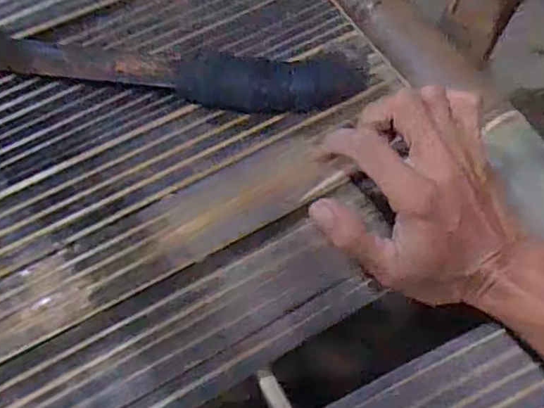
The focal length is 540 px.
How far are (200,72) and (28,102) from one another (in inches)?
5.40

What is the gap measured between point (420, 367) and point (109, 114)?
0.939 feet

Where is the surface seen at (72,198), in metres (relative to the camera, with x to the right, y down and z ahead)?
(-0.148, -0.004, 0.392)

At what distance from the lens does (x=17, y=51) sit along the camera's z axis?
1.377ft

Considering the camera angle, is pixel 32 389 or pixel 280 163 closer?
pixel 32 389

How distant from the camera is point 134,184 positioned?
1.303 ft

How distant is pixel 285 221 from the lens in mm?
375

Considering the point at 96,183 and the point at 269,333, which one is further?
the point at 96,183

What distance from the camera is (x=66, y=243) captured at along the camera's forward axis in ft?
1.223

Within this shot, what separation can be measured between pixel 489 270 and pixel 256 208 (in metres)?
0.158

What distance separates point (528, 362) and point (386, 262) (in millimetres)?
106

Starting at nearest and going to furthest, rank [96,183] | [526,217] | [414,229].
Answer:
1. [414,229]
2. [526,217]
3. [96,183]

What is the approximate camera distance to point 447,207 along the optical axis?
1.028 ft

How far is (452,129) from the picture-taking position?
333 mm

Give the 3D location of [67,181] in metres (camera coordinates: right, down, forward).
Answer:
(-0.154, -0.017, 0.398)

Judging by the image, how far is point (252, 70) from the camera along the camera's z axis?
42.3cm

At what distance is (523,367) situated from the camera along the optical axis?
12.94 inches

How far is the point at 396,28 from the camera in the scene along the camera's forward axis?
0.435 m

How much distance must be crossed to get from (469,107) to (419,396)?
18.0cm

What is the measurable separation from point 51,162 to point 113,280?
0.375 ft

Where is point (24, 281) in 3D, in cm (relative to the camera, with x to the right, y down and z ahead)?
(-16.8, 5.2, 35.8)

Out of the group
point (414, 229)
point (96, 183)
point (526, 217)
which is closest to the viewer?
point (414, 229)

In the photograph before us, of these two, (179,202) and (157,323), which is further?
(179,202)
